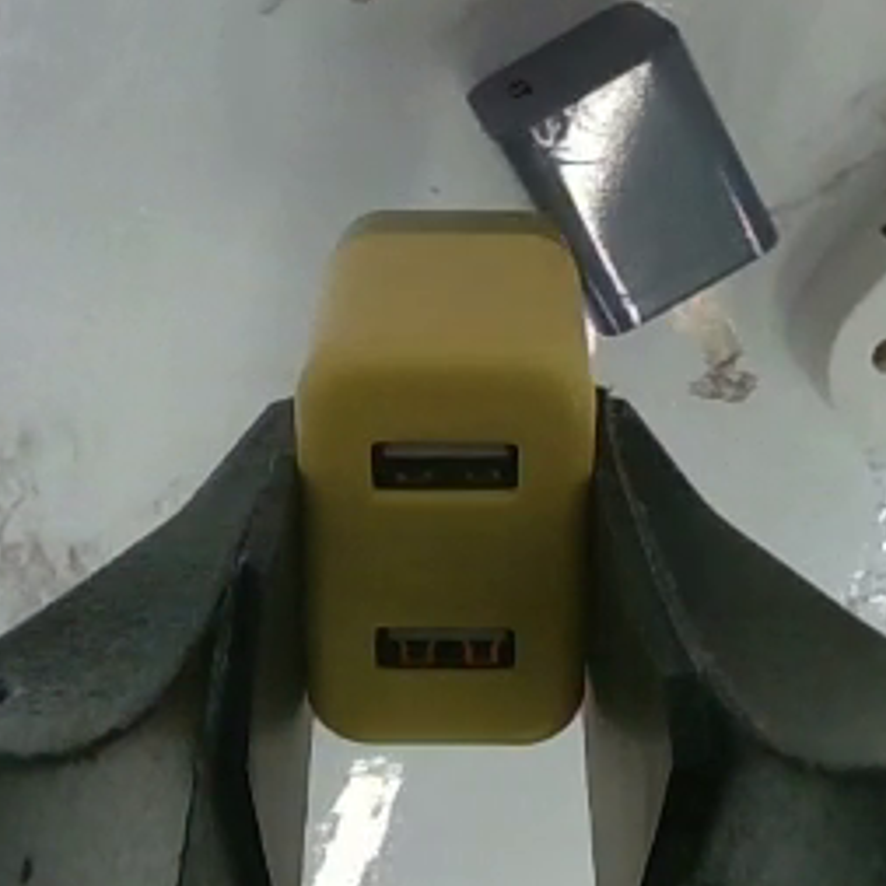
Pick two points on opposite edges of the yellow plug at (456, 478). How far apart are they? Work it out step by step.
Real size ≈ 2.5 cm
Edge pixels: (302, 478), (590, 478)
Size in pixels = 590 - 302 = 288 px
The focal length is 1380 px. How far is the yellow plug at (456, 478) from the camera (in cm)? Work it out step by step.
Distance = focal length × real size / size in pixels = 1380 × 2.5 / 288 = 12.0 cm
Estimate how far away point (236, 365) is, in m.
0.208
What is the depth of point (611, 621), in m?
0.099
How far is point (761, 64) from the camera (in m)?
0.204
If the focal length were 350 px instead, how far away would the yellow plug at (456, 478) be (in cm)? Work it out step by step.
Distance = focal length × real size / size in pixels = 350 × 2.5 / 288 = 3.0 cm
